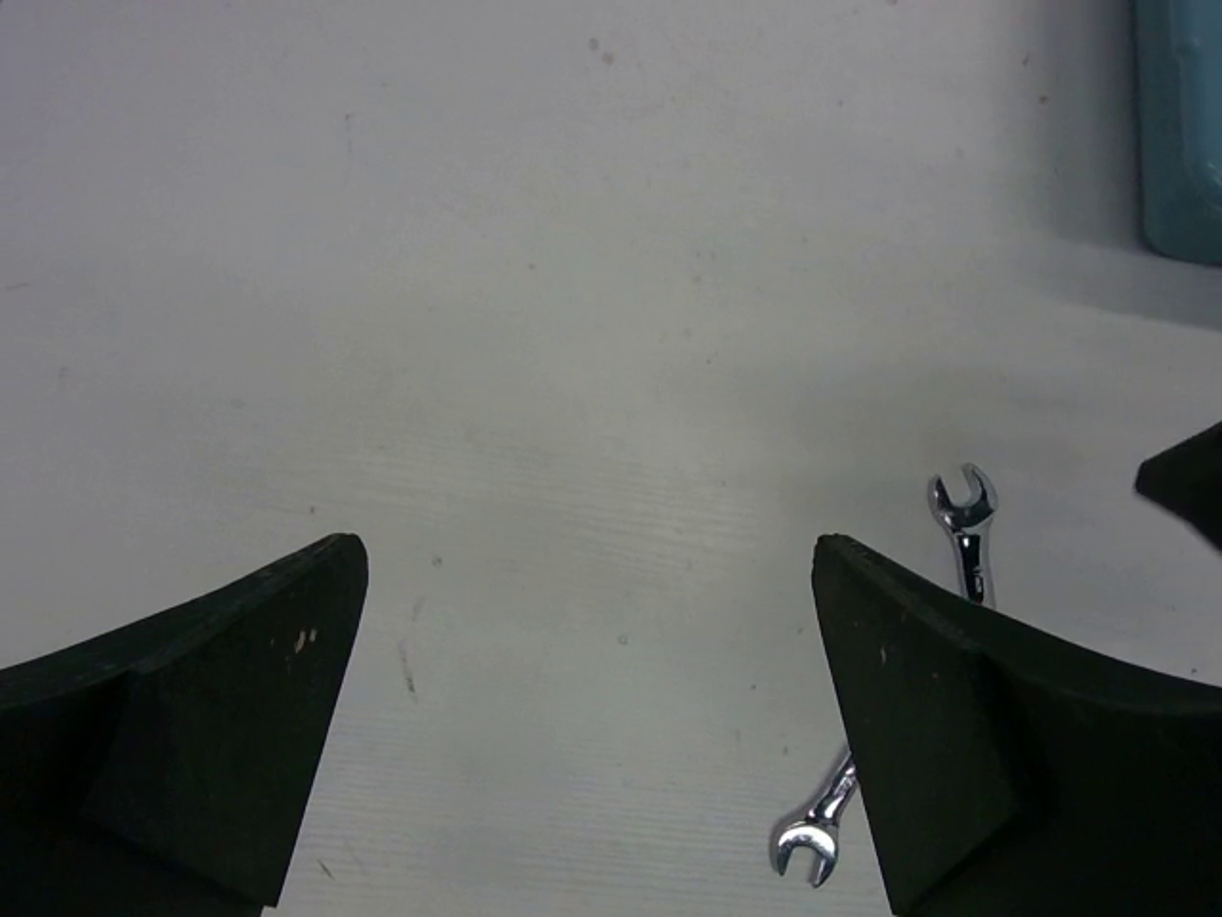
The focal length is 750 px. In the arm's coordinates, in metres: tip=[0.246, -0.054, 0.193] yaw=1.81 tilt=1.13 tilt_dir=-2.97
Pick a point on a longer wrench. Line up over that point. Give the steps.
Longer wrench: pixel (812, 826)
Where the gripper would land: (548, 608)
Gap right in the image ≈ 0.119 m
Gap up in the image ≈ -0.096 m
Image right, in the arm's axes = (cos(yaw), sin(yaw)) = (cos(1.81), sin(1.81)) = (-0.237, 0.972)
Image up, in the arm's axes = (-sin(yaw), cos(yaw)) = (-0.972, -0.237)
Move = gap right · image right + gap up · image up = 0.119 · (-0.237, 0.972) + (-0.096) · (-0.972, -0.237) = (0.065, 0.138) m
Target = tip + move = (0.246, -0.054) + (0.065, 0.138) = (0.311, 0.084) m
Distance to move = √(0.065² + 0.138²) = 0.153 m
Lined up before the move (within 0.02 m)? 0.153 ≥ 0.02, so no
